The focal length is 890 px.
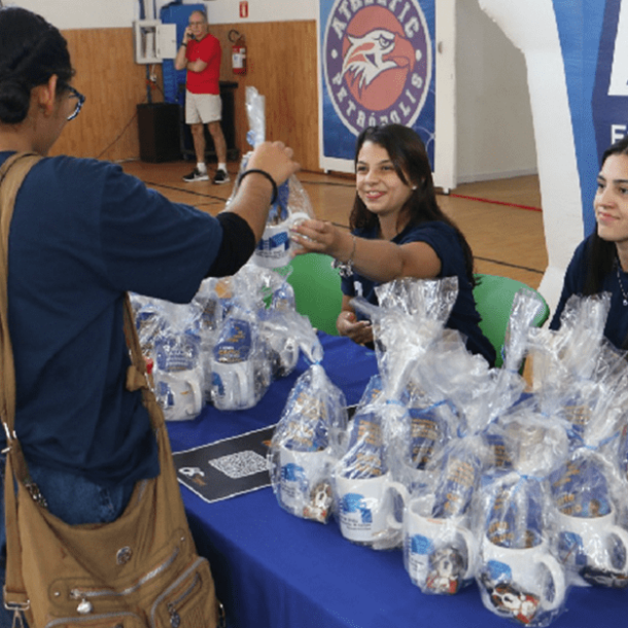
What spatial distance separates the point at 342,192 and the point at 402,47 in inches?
56.2

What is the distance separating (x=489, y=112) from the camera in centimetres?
839

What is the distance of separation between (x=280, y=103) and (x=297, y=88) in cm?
35

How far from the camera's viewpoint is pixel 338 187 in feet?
28.6

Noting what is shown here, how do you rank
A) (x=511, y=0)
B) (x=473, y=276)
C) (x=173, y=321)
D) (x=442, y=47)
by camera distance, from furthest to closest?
(x=442, y=47) → (x=511, y=0) → (x=473, y=276) → (x=173, y=321)

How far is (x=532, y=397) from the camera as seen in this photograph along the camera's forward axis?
152cm

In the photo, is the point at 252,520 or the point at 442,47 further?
the point at 442,47

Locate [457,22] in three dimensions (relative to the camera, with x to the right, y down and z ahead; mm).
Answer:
(1252, -2545, 7719)

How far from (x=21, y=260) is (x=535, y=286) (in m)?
4.14

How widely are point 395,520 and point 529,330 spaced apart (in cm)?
46

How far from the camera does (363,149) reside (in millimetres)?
2607

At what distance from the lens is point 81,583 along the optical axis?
4.39 feet

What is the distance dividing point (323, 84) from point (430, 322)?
310 inches

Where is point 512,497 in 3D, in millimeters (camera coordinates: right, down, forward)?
(274, 254, 1226)

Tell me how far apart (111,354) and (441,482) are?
53cm

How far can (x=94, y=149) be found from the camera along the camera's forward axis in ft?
36.2

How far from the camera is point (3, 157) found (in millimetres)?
1297

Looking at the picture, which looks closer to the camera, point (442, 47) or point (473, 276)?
point (473, 276)

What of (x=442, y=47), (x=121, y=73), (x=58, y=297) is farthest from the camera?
(x=121, y=73)

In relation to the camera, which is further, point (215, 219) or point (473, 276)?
point (473, 276)

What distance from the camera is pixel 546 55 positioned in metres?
3.99

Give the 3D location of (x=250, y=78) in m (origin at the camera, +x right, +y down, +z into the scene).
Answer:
(-0.76, -2.81, 10.59)

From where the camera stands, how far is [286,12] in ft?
32.1
